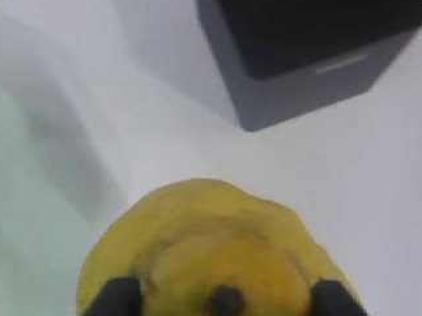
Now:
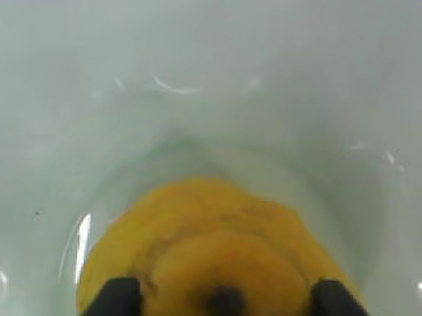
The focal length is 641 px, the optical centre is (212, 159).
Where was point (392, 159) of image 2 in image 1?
out of view
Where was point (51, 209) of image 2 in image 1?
out of view
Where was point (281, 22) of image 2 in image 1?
out of view
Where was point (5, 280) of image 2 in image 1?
out of view
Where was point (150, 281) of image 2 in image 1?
moved
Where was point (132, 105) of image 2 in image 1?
out of view
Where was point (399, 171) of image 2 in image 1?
out of view
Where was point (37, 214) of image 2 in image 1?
out of view
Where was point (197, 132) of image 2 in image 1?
out of view
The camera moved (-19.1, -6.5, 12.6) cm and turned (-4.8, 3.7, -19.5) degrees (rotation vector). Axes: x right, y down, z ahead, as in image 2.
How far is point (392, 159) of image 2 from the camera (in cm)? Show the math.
In image 1: out of view, so can't triangulate
Depth by eye: about 19.5 cm
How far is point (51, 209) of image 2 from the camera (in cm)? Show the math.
In image 1: out of view, so can't triangulate
Depth by eye: about 18.8 cm
